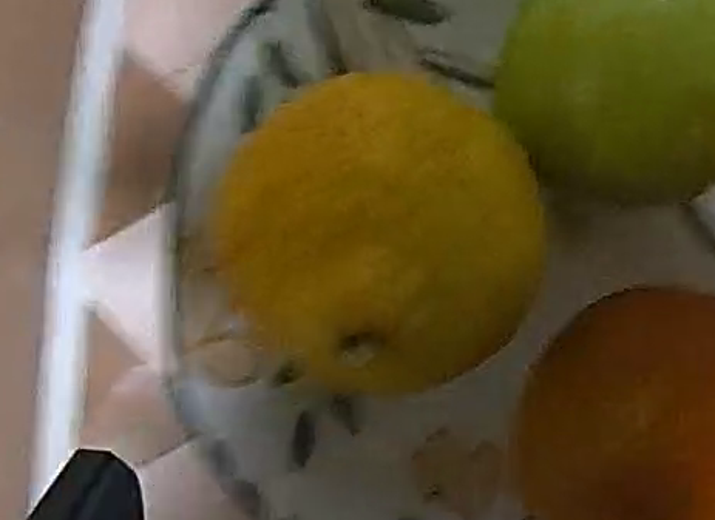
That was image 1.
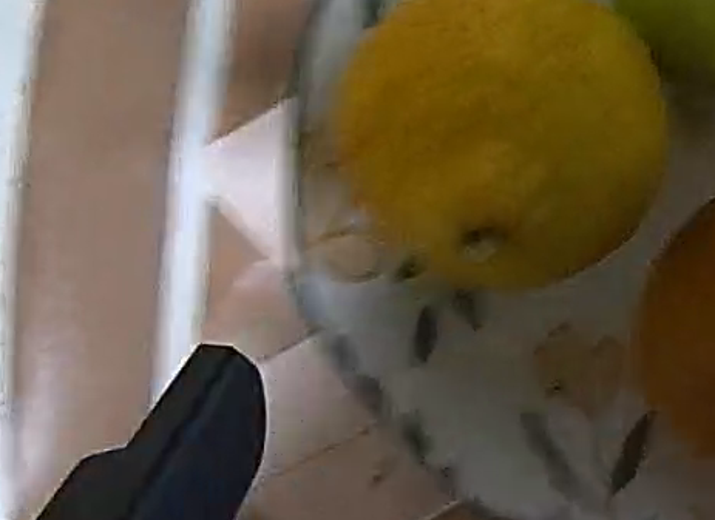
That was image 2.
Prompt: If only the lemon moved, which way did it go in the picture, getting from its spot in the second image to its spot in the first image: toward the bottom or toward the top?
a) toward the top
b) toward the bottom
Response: b

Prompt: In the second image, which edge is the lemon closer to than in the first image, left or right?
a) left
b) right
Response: b

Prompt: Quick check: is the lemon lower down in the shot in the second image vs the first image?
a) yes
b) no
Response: b

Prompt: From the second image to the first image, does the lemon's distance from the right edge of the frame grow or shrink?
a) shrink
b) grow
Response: b

